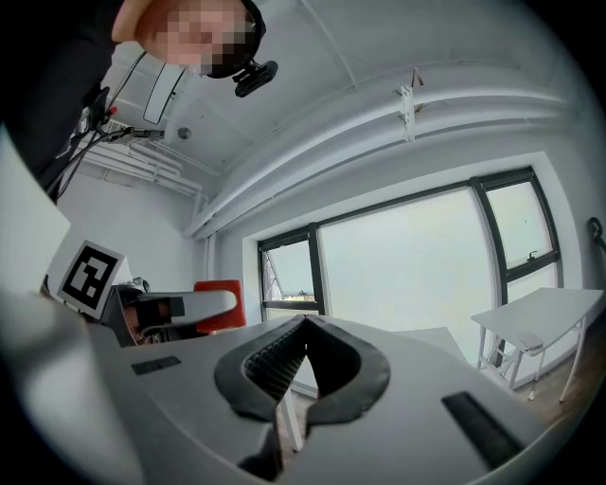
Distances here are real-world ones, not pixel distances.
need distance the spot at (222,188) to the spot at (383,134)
~233 cm
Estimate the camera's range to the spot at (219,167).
~218 cm
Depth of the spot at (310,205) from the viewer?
~127 cm
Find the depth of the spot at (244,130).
~162 cm
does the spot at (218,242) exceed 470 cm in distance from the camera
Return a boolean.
False
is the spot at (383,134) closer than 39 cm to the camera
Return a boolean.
False
